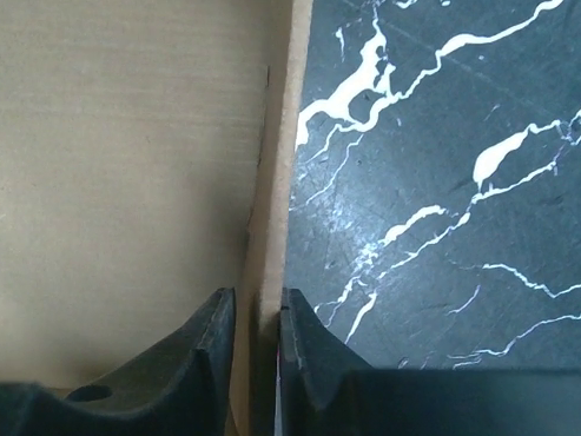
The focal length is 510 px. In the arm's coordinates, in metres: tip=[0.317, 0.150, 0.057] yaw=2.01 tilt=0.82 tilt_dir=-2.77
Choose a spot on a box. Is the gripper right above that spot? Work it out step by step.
Box: at (41, 98)
Going straight down, the gripper lands at: (249, 280)
Error right in the picture ~ -0.070 m
Error up in the picture ~ 0.064 m
Picture right, in the arm's axes = (cos(yaw), sin(yaw)) = (cos(2.01), sin(2.01)) = (-0.425, 0.905)
Picture up, in the arm's axes = (-sin(yaw), cos(yaw)) = (-0.905, -0.425)
Move = error right * picture right + error up * picture up = -0.070 * (-0.425, 0.905) + 0.064 * (-0.905, -0.425) = (-0.028, -0.091) m
Target = tip + move = (0.317, 0.150) + (-0.028, -0.091) = (0.289, 0.059) m
Distance to move = sqrt((-0.028)**2 + (-0.091)**2) = 0.095 m
Lined up (within 0.02 m)? 0.095 >= 0.02, so no
